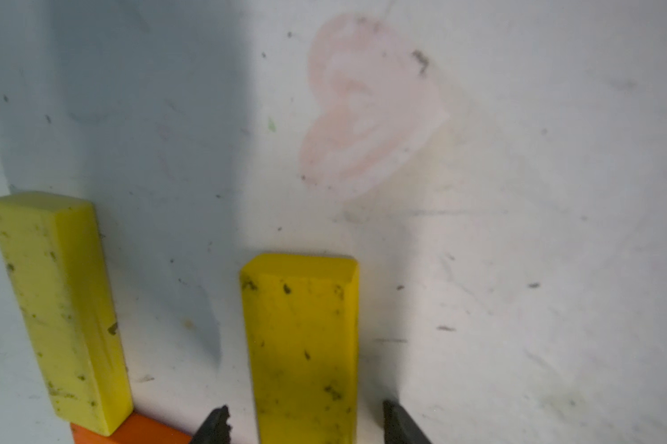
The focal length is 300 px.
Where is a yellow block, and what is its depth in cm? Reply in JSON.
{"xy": [44, 227], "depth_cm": 9.1}
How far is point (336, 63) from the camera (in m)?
0.067
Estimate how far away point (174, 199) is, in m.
0.091
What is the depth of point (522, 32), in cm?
5.6
